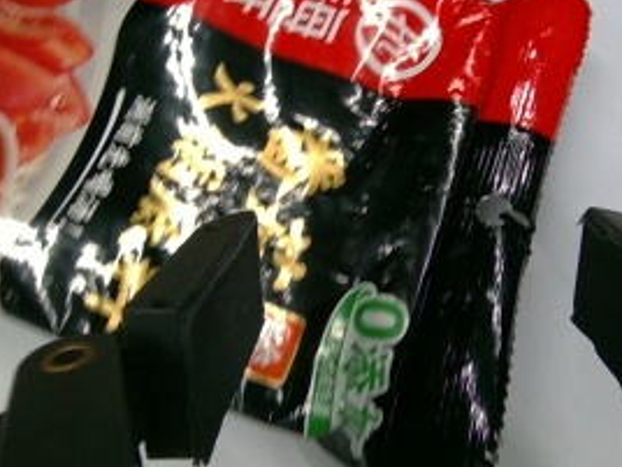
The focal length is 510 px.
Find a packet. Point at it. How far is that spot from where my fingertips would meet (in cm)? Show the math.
Where the fingertips would meet: at (417, 236), depth ≈ 11.2 cm
Packet: at (333, 96), depth ≈ 13.9 cm
Forward = object depth − fingertip depth = 13.9 − 11.2 = 2.7 cm
Right of the fingertips ≈ -2.1 cm
Down from the fingertips ≈ -3.7 cm
Distance = √(forward² + right² + down²) = √(2.7² + (-2.1)² + (-3.7)²) = 5.0 cm
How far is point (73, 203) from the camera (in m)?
0.127
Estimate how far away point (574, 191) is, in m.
0.166
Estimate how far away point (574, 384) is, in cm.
14.5
